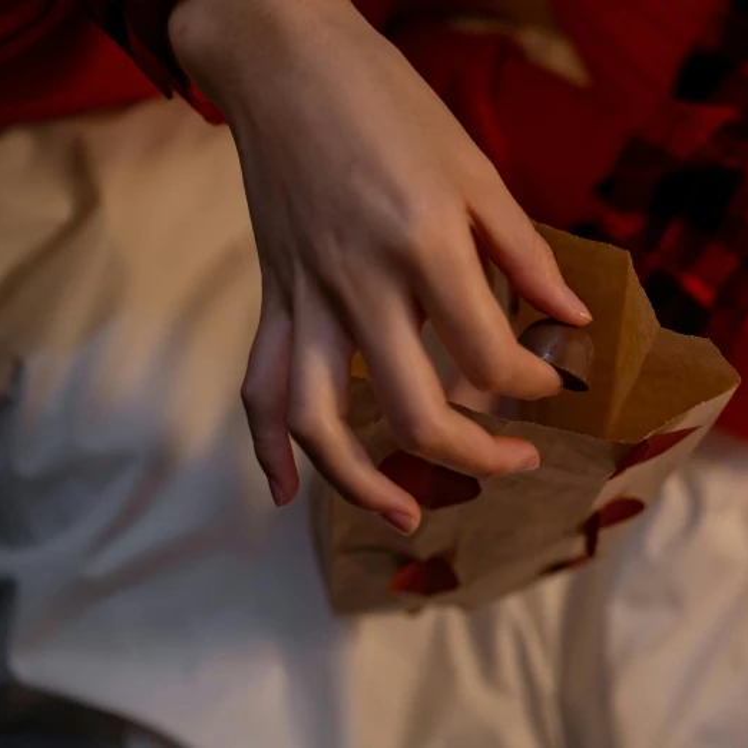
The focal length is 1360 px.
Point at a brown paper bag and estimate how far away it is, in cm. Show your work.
Position in the image: (572, 470)
Edge pixels: (337, 611), (701, 338)
Size in the image = √((701 − 337)² + (611 − 338)²) = 455 px
True size ≈ 15.5 cm
Distance from the camera = focal length × true size ÷ size in the image = 1360 × 15.5 ÷ 455 = 46.3 cm
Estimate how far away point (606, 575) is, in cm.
55.5
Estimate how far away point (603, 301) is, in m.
0.423
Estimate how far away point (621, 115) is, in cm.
62.3
